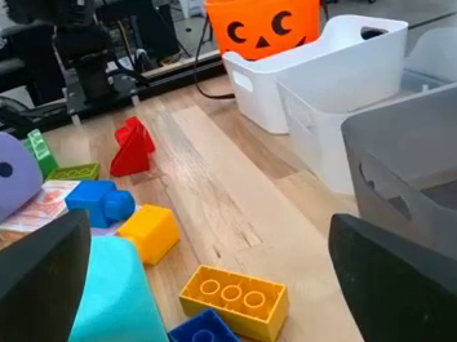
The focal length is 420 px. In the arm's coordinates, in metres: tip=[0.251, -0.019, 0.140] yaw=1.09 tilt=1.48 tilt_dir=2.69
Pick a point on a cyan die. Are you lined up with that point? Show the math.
Cyan die: at (107, 309)
Where the gripper would land if lowered vertically: below the image
Gap right in the image ~ -0.062 m
Gap up in the image ~ 0.058 m
Image right, in the arm's axes = (cos(yaw), sin(yaw)) = (cos(1.09), sin(1.09)) = (0.462, 0.887)
Image up, in the arm's axes = (-sin(yaw), cos(yaw)) = (-0.887, 0.462)
Move = gap right * image right + gap up * image up = -0.062 * (0.462, 0.887) + 0.058 * (-0.887, 0.462) = (-0.080, -0.028) m
Goal = tip + move = (0.251, -0.019) + (-0.080, -0.028) = (0.171, -0.047) m
Distance to move = sqrt((-0.080)**2 + (-0.028)**2) = 0.085 m
Lined up (within 0.02 m)? 0.085 >= 0.02, so no
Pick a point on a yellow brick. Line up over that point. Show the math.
Yellow brick: at (235, 302)
Where the gripper would land if lowered vertically: below the image
Gap right in the image ~ -0.005 m
Gap up in the image ~ 0.110 m
Image right, in the arm's axes = (cos(yaw), sin(yaw)) = (cos(1.09), sin(1.09)) = (0.462, 0.887)
Image up, in the arm's axes = (-sin(yaw), cos(yaw)) = (-0.887, 0.462)
Move = gap right * image right + gap up * image up = -0.005 * (0.462, 0.887) + 0.110 * (-0.887, 0.462) = (-0.100, 0.046) m
Goal = tip + move = (0.251, -0.019) + (-0.100, 0.046) = (0.151, 0.027) m
Distance to move = sqrt((-0.100)**2 + 0.046**2) = 0.110 m
Lined up already (within 0.02 m)? 0.110 >= 0.02, so no
